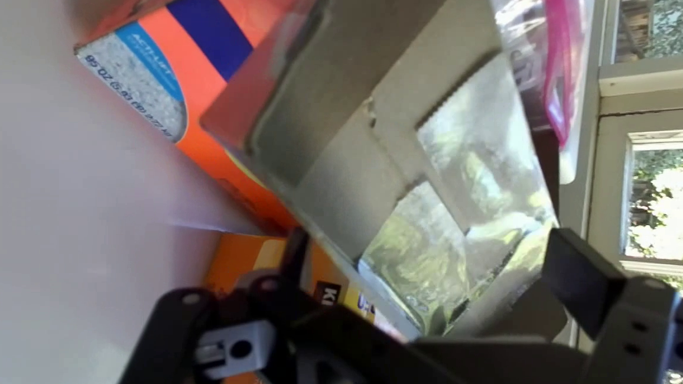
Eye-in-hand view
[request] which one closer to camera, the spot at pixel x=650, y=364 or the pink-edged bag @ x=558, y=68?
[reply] spot at pixel x=650, y=364
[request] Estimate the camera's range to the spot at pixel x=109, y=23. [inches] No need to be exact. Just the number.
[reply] 9
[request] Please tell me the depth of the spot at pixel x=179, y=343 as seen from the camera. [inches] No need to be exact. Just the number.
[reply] 4
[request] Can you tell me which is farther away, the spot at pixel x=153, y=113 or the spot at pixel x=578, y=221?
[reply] spot at pixel x=578, y=221
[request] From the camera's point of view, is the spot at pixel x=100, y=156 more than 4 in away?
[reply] Yep
